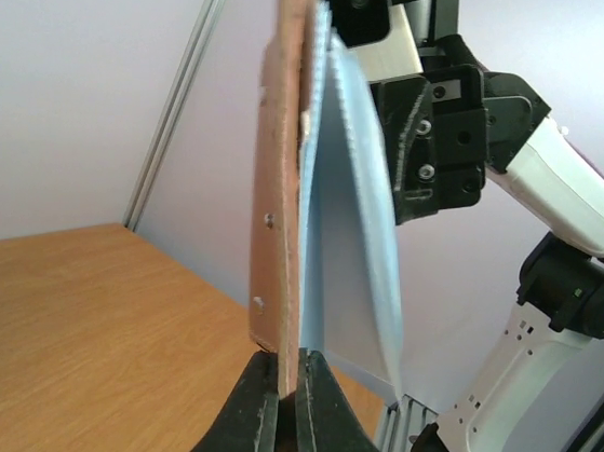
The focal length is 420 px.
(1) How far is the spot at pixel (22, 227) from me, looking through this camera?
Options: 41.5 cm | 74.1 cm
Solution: 74.1 cm
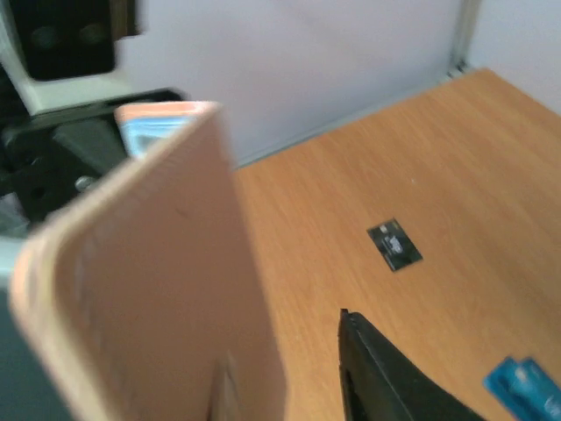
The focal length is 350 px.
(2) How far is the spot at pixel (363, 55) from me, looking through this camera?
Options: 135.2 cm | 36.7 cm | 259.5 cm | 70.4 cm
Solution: 70.4 cm
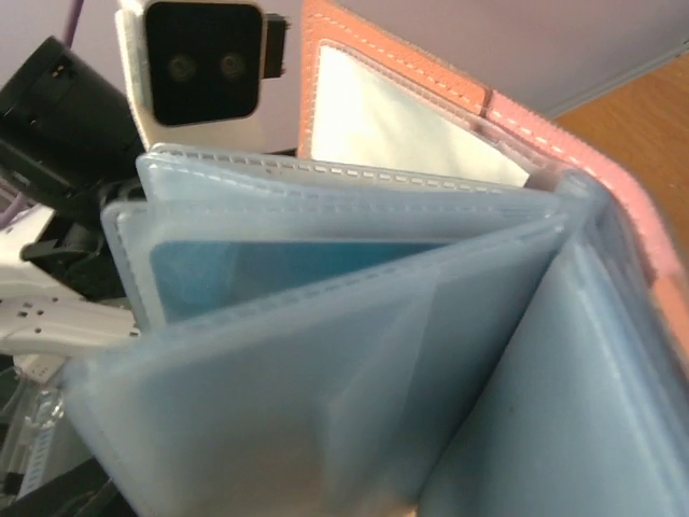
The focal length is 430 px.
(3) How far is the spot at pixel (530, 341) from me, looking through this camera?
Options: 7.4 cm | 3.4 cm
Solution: 7.4 cm
